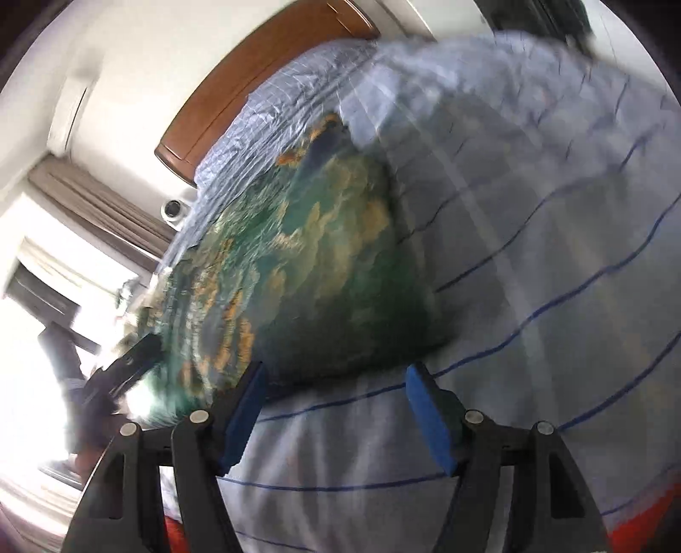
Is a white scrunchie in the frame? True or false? False
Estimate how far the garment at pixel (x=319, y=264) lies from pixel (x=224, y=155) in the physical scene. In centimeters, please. 155.7 cm
